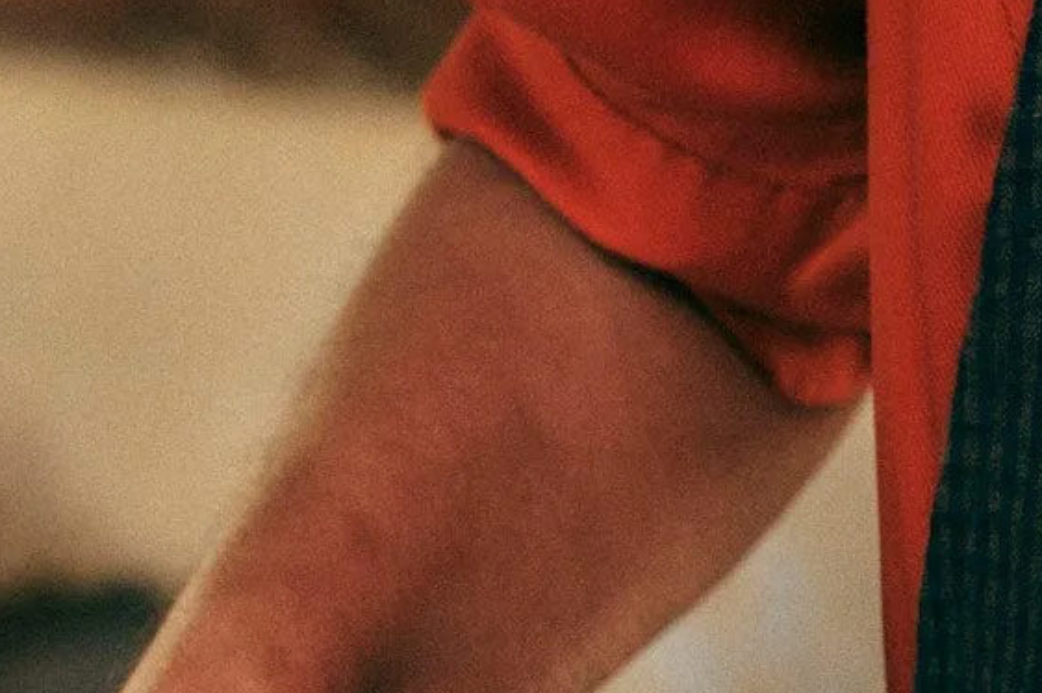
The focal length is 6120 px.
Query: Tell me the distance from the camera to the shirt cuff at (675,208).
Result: About 1.42 meters
